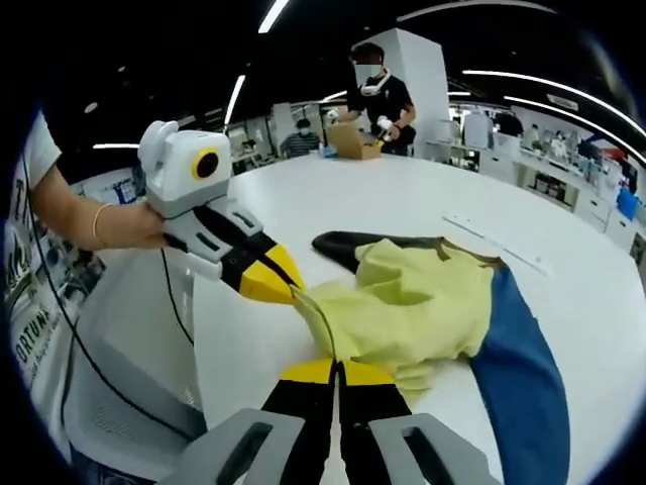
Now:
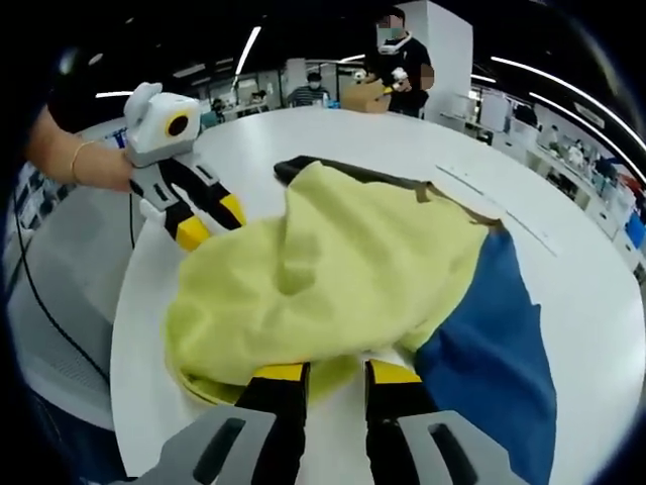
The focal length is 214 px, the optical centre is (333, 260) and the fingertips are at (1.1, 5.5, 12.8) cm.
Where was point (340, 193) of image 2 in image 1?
[390, 266]
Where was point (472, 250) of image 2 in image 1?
[486, 289]
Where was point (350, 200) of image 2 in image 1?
[398, 270]
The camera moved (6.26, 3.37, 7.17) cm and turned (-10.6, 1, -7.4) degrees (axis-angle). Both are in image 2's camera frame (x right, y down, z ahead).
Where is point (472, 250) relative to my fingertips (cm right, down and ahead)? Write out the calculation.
In image 1: (486, 289)
Lens distortion: too large to triangulate
Estimated depth ~ 18.2 cm
Right of the camera ~ 14.0 cm
Down from the camera ~ -1.0 cm
From the fingertips = (right, down, depth) - fingertips = (14.0, -1.0, 18.2) - (1.1, 5.5, 12.8) = (12.9, -6.5, 5.4) cm
Between the fingers? no
